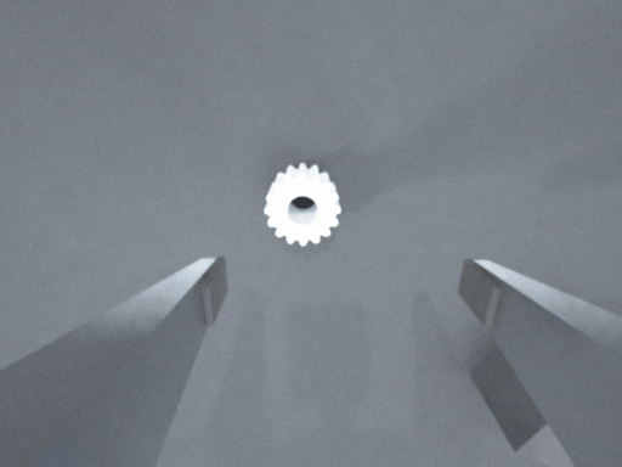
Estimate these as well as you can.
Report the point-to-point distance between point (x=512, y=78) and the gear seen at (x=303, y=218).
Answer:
Around 9.3 cm.
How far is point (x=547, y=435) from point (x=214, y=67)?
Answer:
Around 19.4 cm.
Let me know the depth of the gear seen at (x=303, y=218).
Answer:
Around 12.8 cm.
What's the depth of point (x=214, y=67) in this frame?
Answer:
Around 11.7 cm.
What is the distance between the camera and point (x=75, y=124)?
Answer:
Around 12.4 cm.
